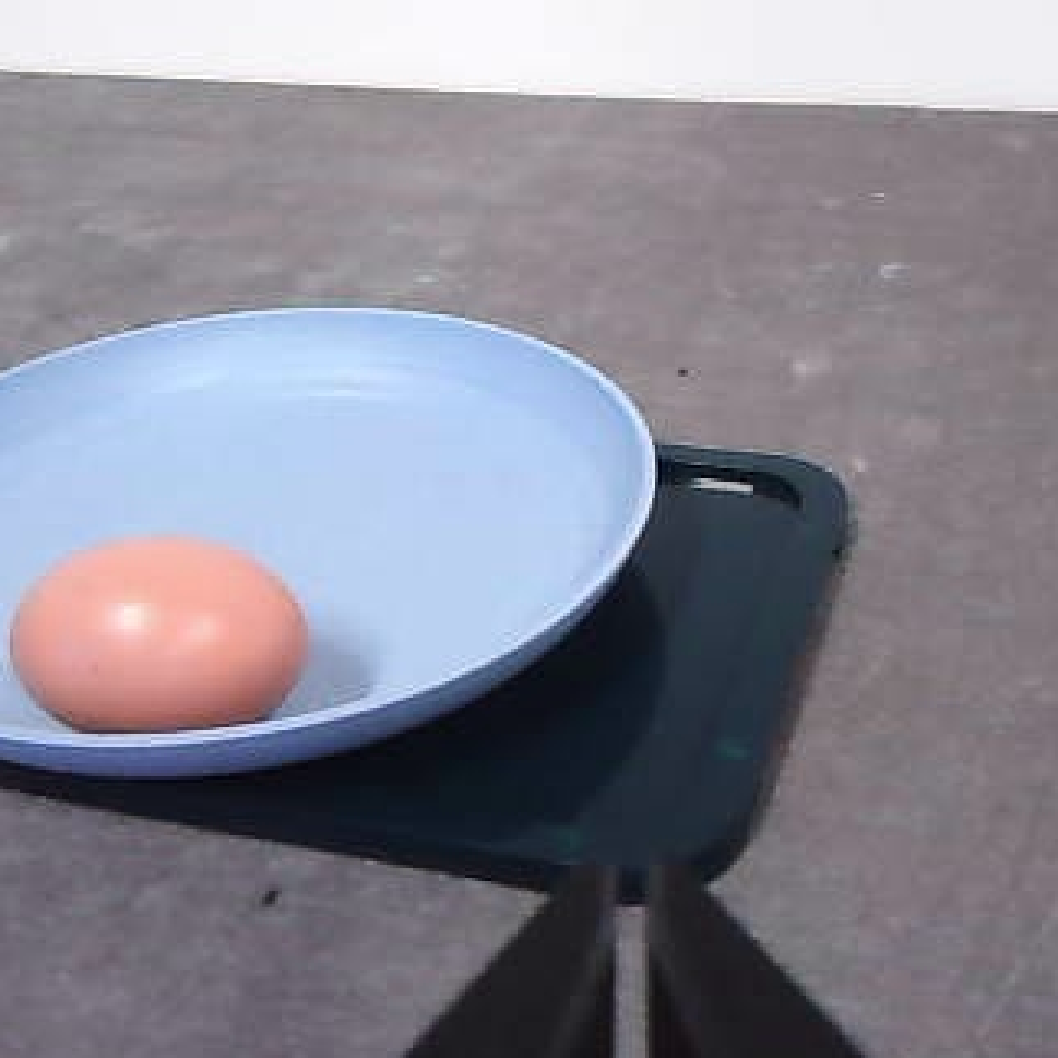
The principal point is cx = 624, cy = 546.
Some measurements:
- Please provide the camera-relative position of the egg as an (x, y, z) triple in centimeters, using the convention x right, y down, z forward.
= -9.0, 1.6, 28.8
